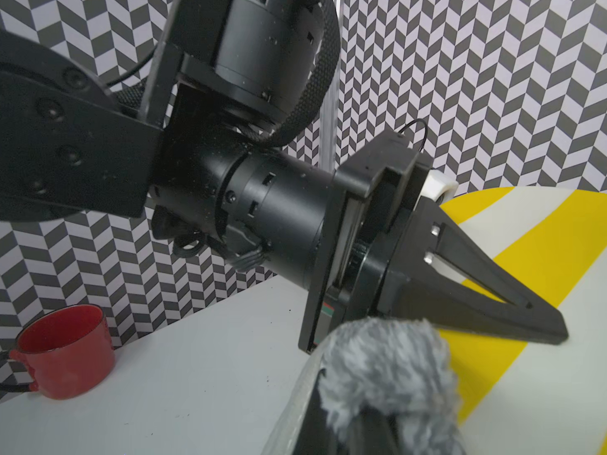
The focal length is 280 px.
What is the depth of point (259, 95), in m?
0.124
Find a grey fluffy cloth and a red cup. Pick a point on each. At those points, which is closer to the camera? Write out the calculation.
Grey fluffy cloth: pixel (385, 359), depth ~ 6.9 cm
Red cup: pixel (64, 348), depth ~ 36.8 cm
Depths: 6.9 < 36.8
Closer to the camera: grey fluffy cloth
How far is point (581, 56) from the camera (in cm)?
36.4
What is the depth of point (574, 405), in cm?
8.8
